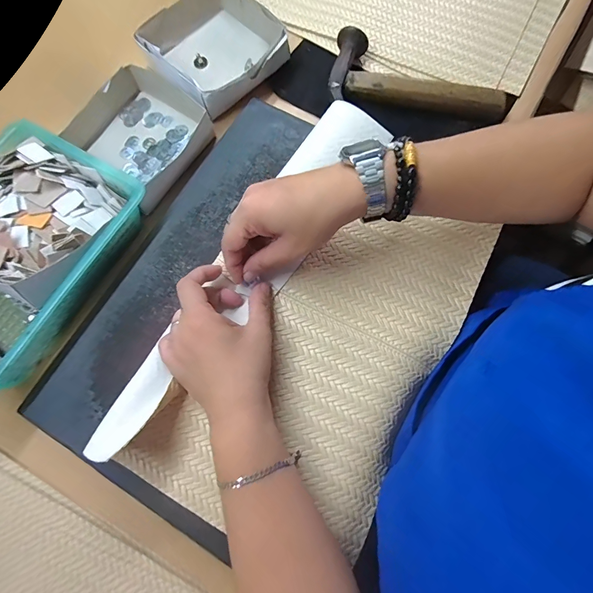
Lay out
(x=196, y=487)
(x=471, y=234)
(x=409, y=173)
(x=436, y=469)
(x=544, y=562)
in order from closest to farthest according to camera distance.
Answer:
(x=544, y=562) → (x=436, y=469) → (x=409, y=173) → (x=196, y=487) → (x=471, y=234)

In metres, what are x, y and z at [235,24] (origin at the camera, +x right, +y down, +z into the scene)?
(-0.079, -0.352, 0.458)

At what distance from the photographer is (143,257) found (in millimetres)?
362

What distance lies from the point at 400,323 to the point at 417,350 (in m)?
0.029

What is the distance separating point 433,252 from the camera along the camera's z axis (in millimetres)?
351

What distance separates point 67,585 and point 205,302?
10.14 inches

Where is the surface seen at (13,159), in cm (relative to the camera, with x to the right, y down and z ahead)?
(-27.6, -13.4, 34.7)

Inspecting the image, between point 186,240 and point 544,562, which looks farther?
point 186,240

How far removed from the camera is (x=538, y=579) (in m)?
0.149

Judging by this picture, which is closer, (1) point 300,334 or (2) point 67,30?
(1) point 300,334

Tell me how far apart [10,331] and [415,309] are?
0.411 m

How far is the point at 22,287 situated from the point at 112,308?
0.073m

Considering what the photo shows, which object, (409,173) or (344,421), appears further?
(344,421)

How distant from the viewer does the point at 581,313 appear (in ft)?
0.577

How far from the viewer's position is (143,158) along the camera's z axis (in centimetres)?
41.8

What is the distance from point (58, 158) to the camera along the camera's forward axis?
1.182ft

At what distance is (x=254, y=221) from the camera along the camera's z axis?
283 mm

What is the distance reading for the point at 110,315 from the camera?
34.5 centimetres

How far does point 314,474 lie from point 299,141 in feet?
1.107

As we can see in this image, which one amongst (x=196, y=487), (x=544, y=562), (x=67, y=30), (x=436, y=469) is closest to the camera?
(x=544, y=562)

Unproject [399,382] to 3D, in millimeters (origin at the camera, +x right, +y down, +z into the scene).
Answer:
(91, 77, 315)

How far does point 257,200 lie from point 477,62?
1.164ft

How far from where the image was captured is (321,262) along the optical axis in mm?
352
